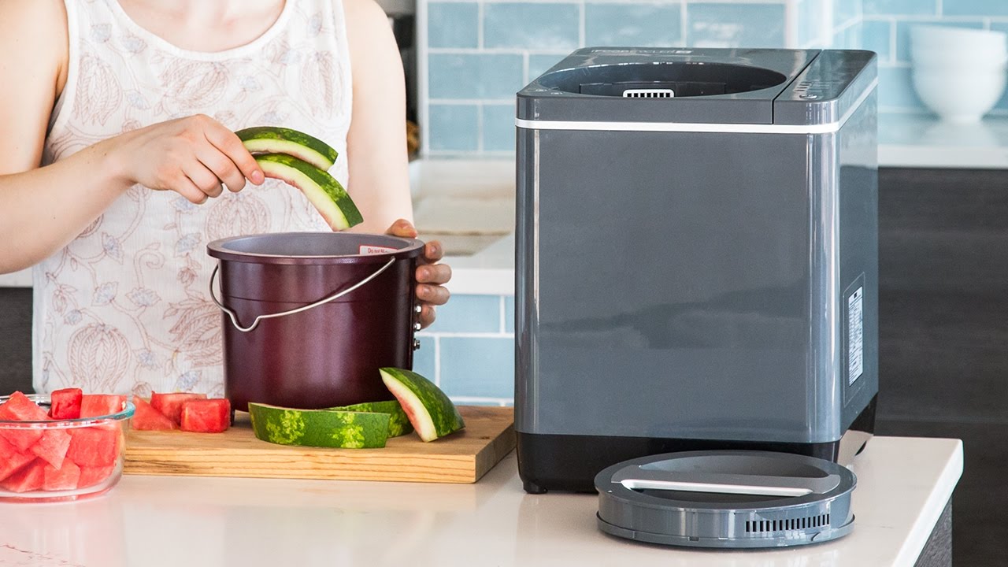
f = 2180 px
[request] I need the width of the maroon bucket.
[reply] 0.18 m
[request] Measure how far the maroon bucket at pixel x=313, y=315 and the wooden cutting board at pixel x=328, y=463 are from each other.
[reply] 0.14 m
